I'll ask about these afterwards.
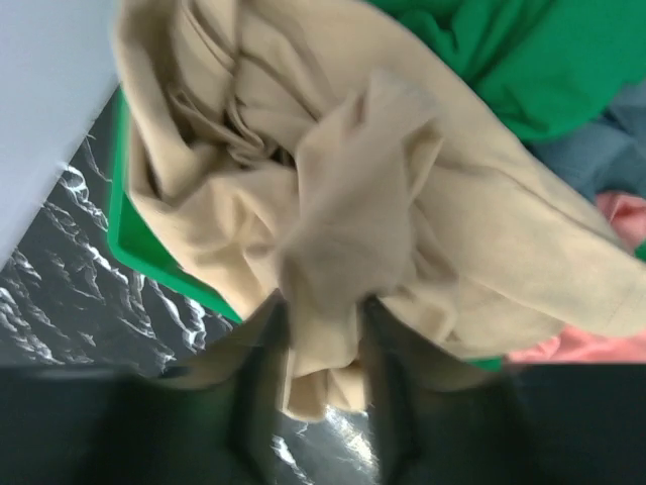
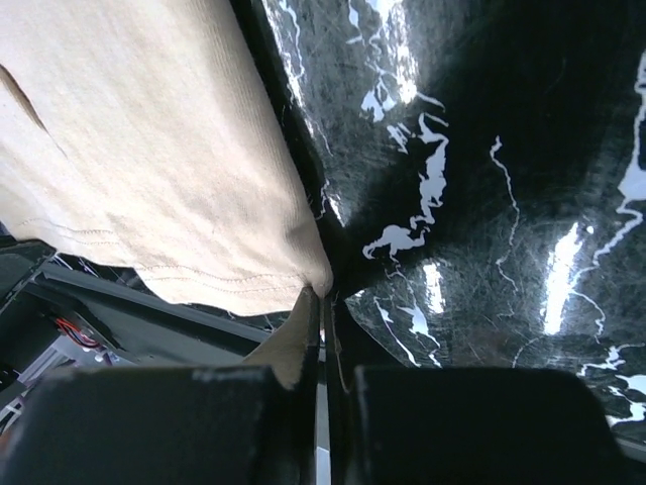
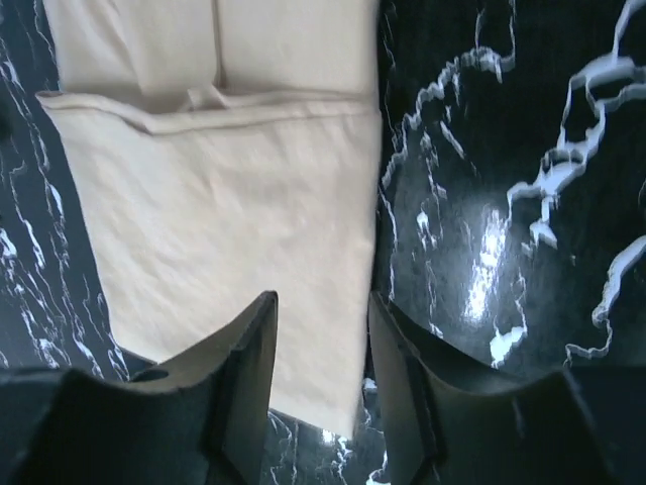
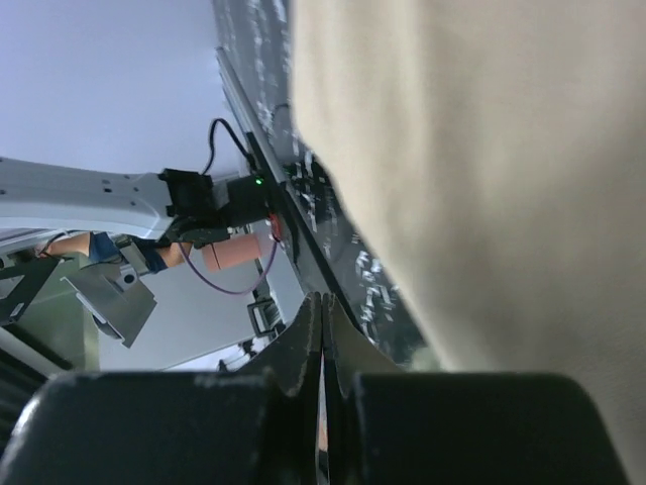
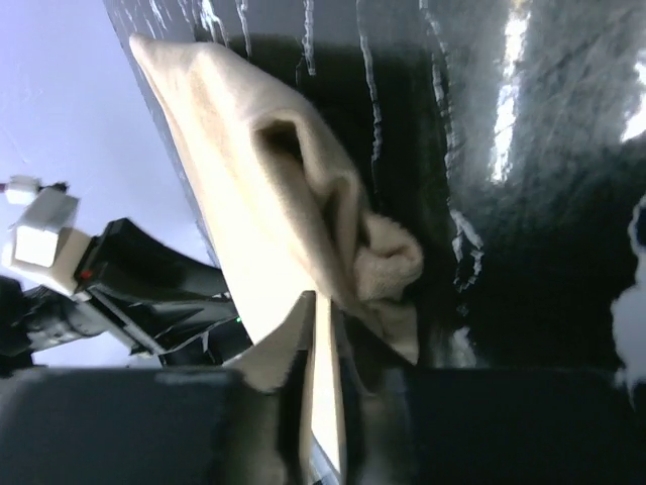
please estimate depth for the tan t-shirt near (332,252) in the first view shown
135 mm
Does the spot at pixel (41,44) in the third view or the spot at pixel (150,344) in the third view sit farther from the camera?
the spot at pixel (150,344) in the third view
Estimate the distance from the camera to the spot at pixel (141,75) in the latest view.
547 mm
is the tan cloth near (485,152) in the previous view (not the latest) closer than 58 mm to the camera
no
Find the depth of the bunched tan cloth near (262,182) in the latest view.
128 mm
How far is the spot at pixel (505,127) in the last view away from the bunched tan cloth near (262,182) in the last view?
81 mm
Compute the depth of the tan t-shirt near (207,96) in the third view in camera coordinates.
203 mm
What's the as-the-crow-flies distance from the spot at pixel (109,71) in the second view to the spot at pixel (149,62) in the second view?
19 mm
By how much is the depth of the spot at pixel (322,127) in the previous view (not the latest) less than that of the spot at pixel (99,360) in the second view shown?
305 mm
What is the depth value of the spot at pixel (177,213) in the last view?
816 mm
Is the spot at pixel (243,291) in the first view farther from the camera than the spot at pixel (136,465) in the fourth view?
yes
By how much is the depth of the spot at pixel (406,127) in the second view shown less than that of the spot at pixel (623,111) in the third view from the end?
68 mm
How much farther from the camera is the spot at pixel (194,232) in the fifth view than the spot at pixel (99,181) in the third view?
583 mm
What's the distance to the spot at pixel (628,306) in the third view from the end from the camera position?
185 mm
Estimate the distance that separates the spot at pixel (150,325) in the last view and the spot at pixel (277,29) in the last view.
279 mm
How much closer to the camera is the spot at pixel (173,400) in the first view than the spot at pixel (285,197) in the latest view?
75 mm
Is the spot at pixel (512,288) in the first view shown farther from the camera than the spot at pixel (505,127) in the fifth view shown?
yes
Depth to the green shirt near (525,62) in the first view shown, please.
158 mm
